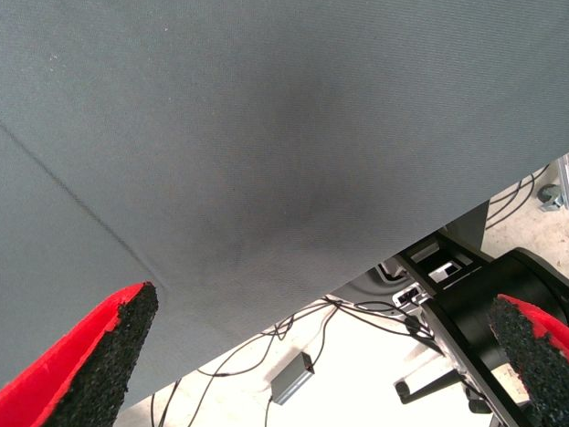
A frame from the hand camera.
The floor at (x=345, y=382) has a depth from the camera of 1.508 meters.
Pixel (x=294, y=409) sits 1.522 meters from the camera.
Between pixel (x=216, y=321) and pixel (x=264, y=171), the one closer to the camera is pixel (x=264, y=171).
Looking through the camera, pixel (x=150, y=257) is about 0.211 meters away.
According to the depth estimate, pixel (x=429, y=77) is 0.194 meters from the camera.
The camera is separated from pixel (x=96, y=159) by 0.184 meters.
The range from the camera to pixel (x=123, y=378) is 0.077 meters.
